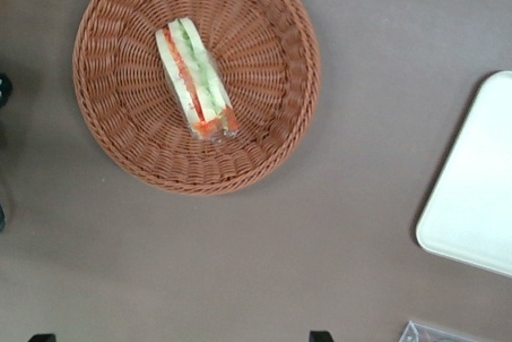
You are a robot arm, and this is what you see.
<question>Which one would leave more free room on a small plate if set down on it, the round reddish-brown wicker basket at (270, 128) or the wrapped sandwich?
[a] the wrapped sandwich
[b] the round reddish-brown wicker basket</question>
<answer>a</answer>
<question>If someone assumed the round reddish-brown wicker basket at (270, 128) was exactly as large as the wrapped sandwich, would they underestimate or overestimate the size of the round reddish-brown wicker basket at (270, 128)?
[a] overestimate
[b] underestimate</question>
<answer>b</answer>
